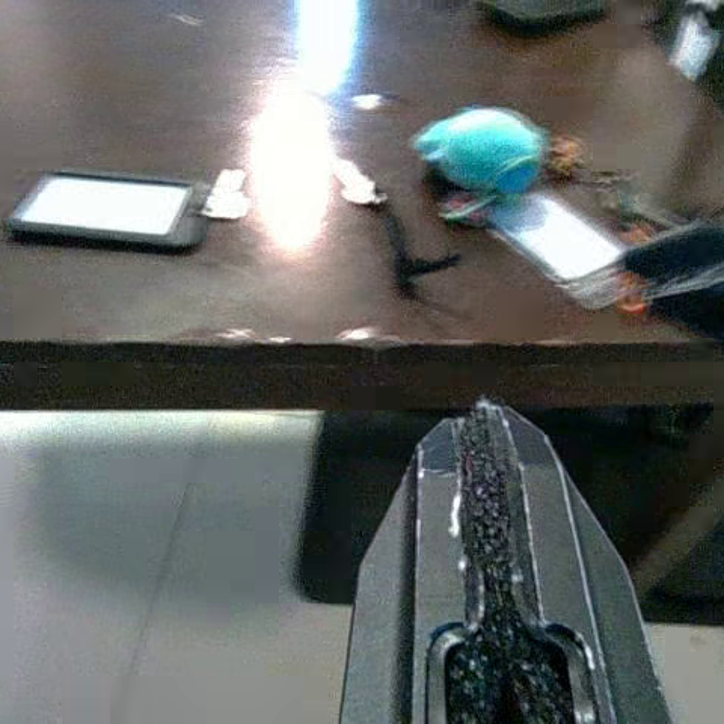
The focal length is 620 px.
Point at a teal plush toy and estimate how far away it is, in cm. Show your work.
Pixel: (487, 150)
Endpoints: (415, 138), (542, 158)
Apparent span = sqrt((542 - 415)^2 + (158 - 138)^2) = 129 px
Real span: about 8.3 cm
Distance from the camera = focal length * real span / apparent span = 620 * 8.3 / 129 = 39.9 cm
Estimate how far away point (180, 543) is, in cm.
88.7
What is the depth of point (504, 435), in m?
0.092
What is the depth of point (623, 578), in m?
0.072
